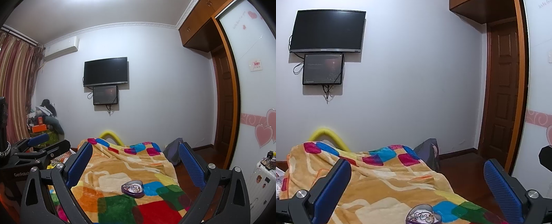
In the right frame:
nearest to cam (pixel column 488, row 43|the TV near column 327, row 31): The TV near column 327, row 31.
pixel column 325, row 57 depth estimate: 124 cm.
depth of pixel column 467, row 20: 194 cm.
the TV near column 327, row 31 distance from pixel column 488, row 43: 208 cm.
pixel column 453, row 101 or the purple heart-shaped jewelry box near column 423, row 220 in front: The purple heart-shaped jewelry box near column 423, row 220.
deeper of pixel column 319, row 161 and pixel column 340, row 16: Pixel column 340, row 16.
